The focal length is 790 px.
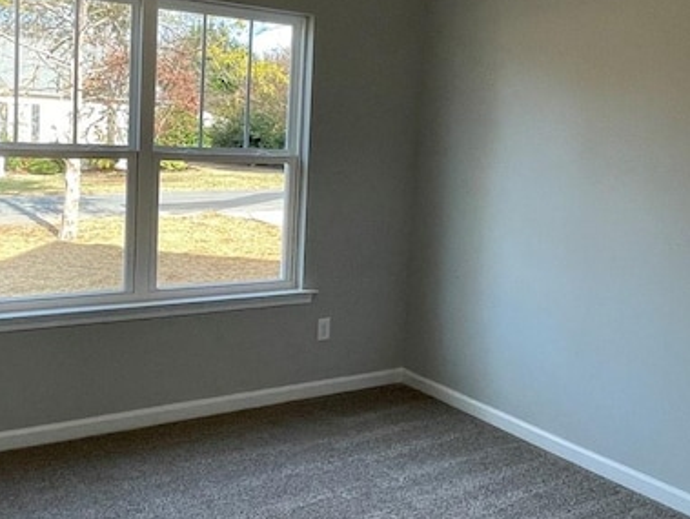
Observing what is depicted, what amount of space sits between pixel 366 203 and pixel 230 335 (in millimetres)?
1014

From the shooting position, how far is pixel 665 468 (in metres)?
3.24

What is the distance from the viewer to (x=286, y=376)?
160 inches

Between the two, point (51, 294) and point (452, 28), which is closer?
point (51, 294)

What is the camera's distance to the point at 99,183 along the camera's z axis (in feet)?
11.2

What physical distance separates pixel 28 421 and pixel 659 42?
3028 millimetres

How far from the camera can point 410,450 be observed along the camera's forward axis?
357cm

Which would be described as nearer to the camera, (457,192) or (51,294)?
(51,294)

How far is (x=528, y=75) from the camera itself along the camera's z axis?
3668 mm

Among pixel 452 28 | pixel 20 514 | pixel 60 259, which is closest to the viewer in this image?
pixel 20 514

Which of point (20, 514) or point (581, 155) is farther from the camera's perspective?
point (581, 155)

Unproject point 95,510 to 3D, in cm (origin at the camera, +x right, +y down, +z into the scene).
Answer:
(-90, 90, 284)

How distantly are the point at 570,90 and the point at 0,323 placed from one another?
2.63m

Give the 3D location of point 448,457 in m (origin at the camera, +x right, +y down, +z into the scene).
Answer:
(0.45, 0.86, 3.52)

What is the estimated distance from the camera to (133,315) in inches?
139

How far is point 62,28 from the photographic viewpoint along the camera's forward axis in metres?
3.22

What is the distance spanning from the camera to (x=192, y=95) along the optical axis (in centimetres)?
360

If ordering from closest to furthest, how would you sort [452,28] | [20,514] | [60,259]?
[20,514], [60,259], [452,28]

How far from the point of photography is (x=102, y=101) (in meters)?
3.36

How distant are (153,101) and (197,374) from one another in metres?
1.31

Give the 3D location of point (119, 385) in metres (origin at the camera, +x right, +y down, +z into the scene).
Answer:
(-1.02, 0.57, 3.55)

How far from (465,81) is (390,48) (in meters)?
0.44

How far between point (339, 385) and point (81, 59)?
2126 mm
